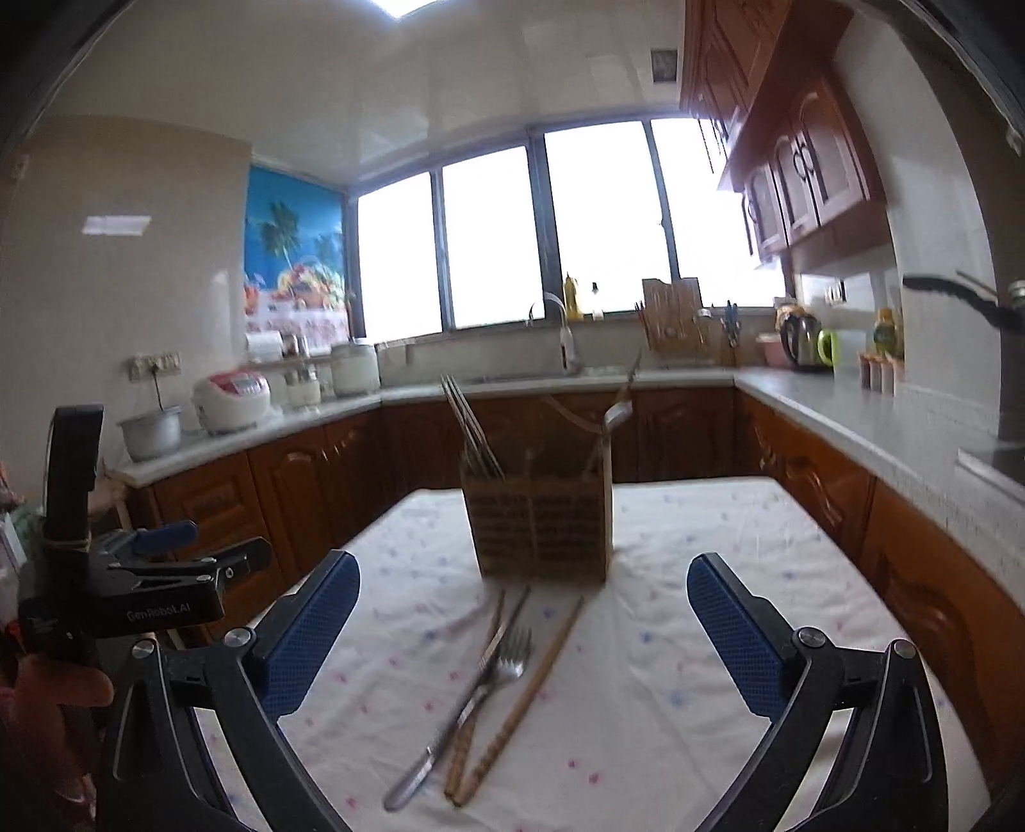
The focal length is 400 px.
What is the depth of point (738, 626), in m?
0.07
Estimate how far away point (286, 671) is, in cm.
6.3
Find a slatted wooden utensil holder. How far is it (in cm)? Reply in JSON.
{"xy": [542, 521], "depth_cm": 38.6}
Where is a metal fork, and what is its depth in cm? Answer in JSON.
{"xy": [514, 651], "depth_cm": 29.3}
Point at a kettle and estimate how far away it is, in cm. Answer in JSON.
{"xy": [799, 330], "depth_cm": 116.4}
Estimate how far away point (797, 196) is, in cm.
84.9
